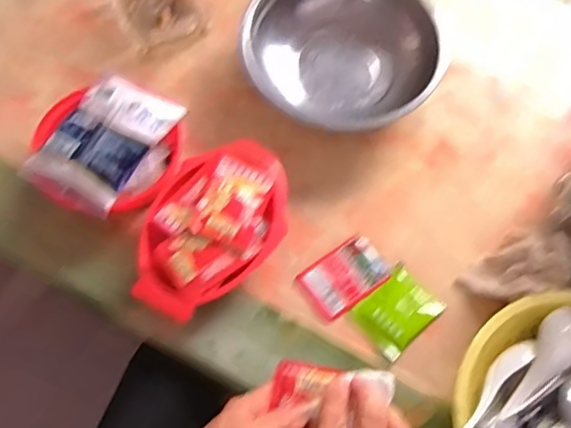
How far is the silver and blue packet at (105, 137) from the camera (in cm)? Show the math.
Edge pixels: (41, 119), (167, 178)
Real size: about 16.2 cm
Size in the image = sqrt((167 - 41)^2 + (178 - 119)^2) = 139 px
Focal length: about 560 px
Depth = focal length * real size / size in the image = 560 * 16.2 / 139 = 65.3 cm
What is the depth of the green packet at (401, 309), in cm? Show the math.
Edge pixels: (423, 286), (368, 342)
Real size: about 9.2 cm
Size in the image = sqrt((423 - 368)^2 + (342 - 286)^2) = 78 px
Depth = focal length * real size / size in the image = 560 * 9.2 / 78 = 66.1 cm
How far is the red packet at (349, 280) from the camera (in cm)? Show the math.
Edge pixels: (307, 303), (376, 250)
Real size: about 10.5 cm
Size in the image = sqrt((376 - 307)^2 + (303 - 250)^2) = 87 px
Depth = focal length * real size / size in the image = 560 * 10.5 / 87 = 67.6 cm
